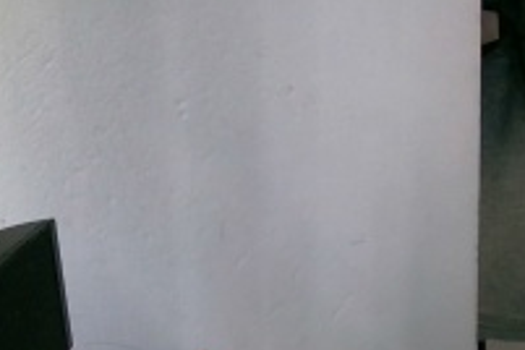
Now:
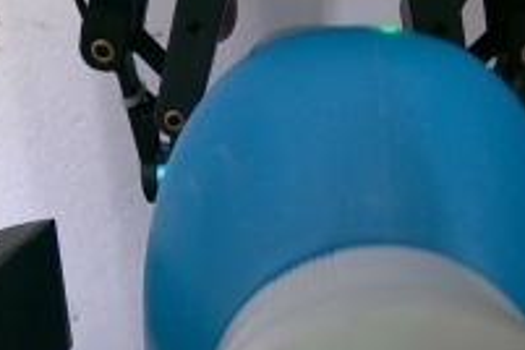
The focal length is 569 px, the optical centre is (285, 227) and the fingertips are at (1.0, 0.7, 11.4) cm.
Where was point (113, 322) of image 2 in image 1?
[79, 280]
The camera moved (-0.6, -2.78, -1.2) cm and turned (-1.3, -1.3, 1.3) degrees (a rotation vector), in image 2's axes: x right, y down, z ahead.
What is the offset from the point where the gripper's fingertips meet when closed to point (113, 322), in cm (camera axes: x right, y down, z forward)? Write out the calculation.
Same point in image 1: (79, 280)
Lens distortion: small
With the camera's turn undone = (79, 280) rotated by (1.3, 1.3, -1.3) degrees = (95, 271)
Disparity in y = 271 - 322 = -51 px
Pixels from centre = 271 - 227 = 44 px
Depth = (focal length · move down - pixels from centre · move ahead) / disparity = (569 · (-2.78) - 44 · (-1.2)) / (-51) = (-1581.82 - (-52.8)) / (-51) = -1529.02 / (-51) = 30.0 cm
Right of the camera = (x - centre x) · depth / focal length = (113 - 285) · 30.0 / 569 = -9.1 cm
Down from the camera = (y - centre y) · depth / focal length = (322 - 227) · 30.0 / 569 = 5.0 cm
From the fingertips = (right, down, depth) - fingertips = (-9.1, 5.0, 30.0) - (1.0, 0.7, 11.4) = (-10.1, 4.3, 18.6) cm
Between the fingers? no
